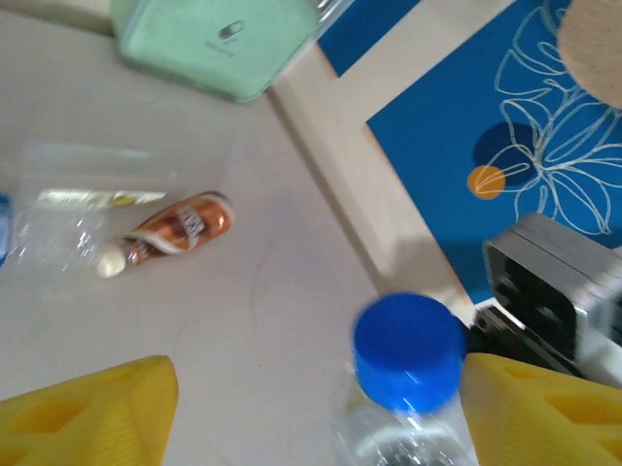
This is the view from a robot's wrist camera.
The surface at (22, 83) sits 42.7 centimeters from the camera.
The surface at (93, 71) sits 50.8 centimeters from the camera.
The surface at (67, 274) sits 36.4 centimeters from the camera.
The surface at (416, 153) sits 73.2 centimeters from the camera.
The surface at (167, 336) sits 40.4 centimeters from the camera.
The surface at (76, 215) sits 39.5 centimeters from the camera.
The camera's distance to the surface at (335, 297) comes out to 64.3 centimeters.
